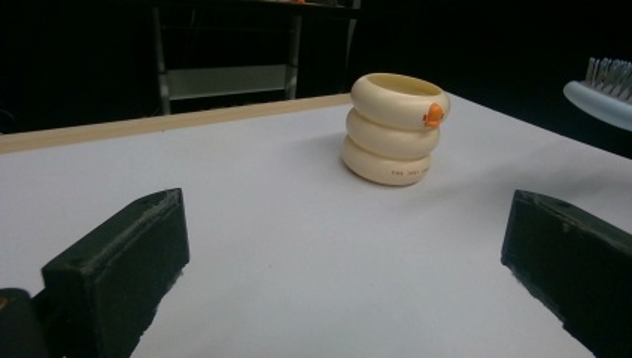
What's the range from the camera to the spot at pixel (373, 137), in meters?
0.325 m from the camera.
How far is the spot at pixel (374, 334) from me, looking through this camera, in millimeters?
Depth: 202 mm.
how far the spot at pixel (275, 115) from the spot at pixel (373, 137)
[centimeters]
It's about 20.5 cm.
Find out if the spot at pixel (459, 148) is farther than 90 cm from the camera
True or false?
False
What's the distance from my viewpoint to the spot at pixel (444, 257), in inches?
10.6 in.
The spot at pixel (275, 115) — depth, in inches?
The camera is 19.0 in from the spot at pixel (275, 115).
